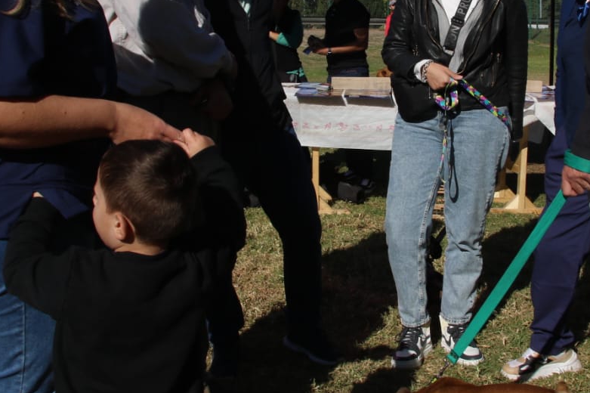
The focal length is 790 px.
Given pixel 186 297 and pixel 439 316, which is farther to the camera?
pixel 439 316

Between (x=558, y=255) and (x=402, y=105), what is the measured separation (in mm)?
962

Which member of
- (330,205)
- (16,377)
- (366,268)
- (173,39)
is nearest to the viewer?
(16,377)

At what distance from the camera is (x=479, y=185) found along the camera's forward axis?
3388mm

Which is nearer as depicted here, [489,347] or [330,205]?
[489,347]

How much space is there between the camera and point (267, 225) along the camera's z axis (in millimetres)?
6066

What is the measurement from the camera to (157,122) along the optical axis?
1.85 metres

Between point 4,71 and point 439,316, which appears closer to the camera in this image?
point 4,71

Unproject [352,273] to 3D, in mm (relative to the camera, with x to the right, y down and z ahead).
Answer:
(358, 466, 4921)

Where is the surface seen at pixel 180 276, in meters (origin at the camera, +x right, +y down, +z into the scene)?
(-0.25, 0.18, 1.84)

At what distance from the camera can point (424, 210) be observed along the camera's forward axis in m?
3.49

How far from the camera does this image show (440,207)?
6418 millimetres

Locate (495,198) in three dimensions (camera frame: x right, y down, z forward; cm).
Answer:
(177, 2, 690)

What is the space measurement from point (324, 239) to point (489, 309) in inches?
121

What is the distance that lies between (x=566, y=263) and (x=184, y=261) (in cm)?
216

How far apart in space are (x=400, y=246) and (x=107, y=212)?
77.3 inches

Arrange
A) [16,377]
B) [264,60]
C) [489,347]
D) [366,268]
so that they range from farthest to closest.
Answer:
[366,268] → [489,347] → [264,60] → [16,377]

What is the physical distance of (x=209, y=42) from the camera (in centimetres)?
243

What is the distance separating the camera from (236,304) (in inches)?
131

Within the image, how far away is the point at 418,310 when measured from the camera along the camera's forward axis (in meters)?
3.58

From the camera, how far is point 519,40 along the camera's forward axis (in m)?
3.40

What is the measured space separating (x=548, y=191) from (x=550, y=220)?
117cm

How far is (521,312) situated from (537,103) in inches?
113
